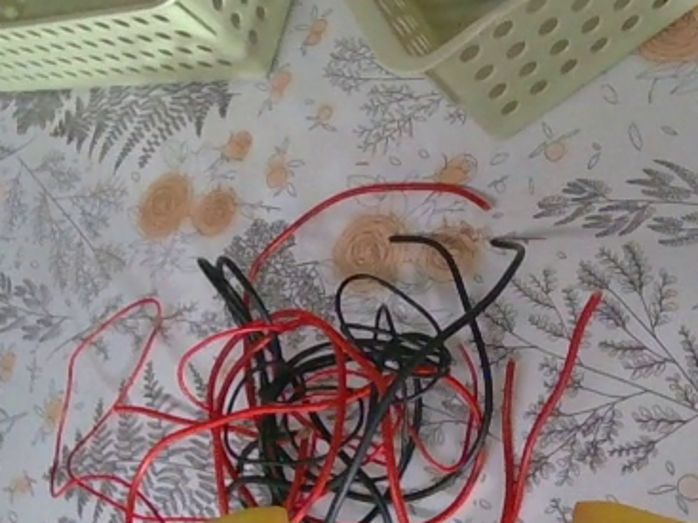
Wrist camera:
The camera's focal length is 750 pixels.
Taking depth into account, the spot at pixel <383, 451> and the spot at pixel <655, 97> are 0.186 m apart.
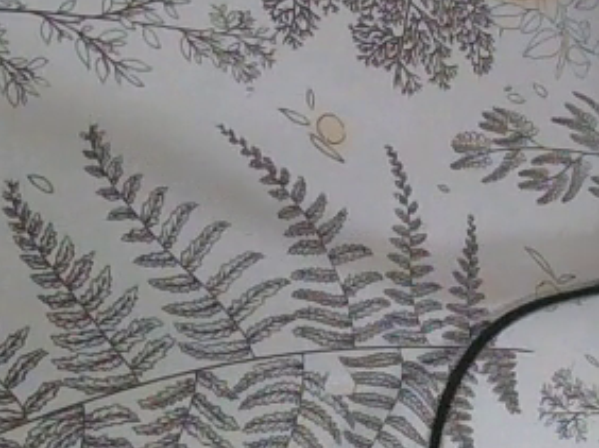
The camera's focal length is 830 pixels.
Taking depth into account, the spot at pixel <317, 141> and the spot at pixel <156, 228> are 0.045 m apart.
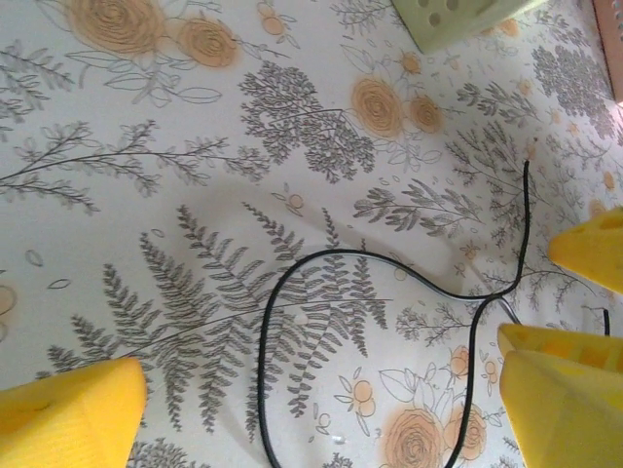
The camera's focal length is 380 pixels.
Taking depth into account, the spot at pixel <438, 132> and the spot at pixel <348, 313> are 0.146 m apart.
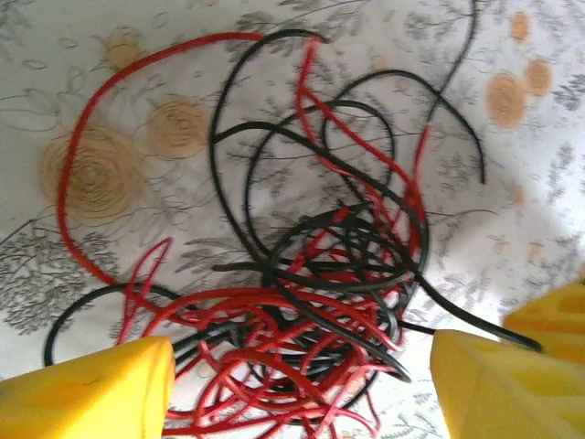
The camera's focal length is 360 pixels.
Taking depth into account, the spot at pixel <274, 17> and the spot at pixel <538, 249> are 0.247 m apart.
